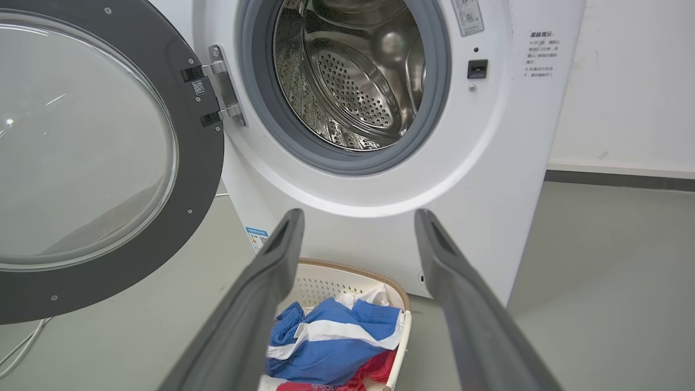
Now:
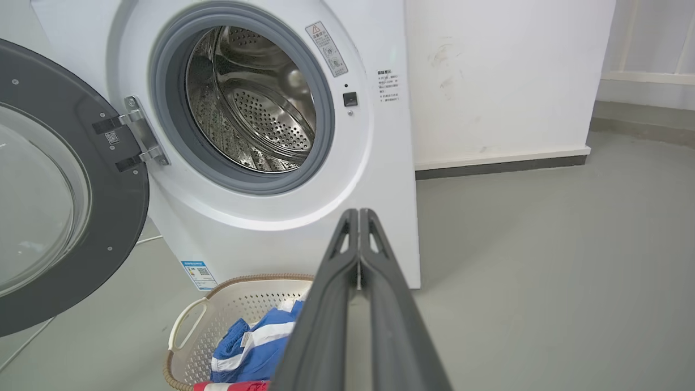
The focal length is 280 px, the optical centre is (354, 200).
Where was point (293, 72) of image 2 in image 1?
[388, 35]
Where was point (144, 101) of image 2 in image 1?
[228, 52]
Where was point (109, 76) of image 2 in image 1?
[195, 20]
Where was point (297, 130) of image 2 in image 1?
[380, 104]
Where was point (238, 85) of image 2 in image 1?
[324, 46]
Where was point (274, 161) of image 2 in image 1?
[351, 135]
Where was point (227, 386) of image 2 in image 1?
[276, 385]
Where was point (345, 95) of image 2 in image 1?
[471, 63]
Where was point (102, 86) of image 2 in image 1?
[188, 31]
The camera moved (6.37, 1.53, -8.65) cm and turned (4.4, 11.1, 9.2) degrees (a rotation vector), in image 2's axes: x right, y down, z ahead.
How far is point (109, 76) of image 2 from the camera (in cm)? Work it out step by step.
Same point in image 1: (195, 20)
Lens distortion: too large to triangulate
Depth by eye ≈ 48.3 cm
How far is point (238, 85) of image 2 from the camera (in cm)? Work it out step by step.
Same point in image 1: (324, 46)
Lens distortion: small
Without the rotation = (324, 46) rotated by (-4.4, -11.1, -9.2) degrees = (246, 77)
Parallax in x = 246 - 238 = 8 px, too small to triangulate
Depth by eye ≈ 83.6 cm
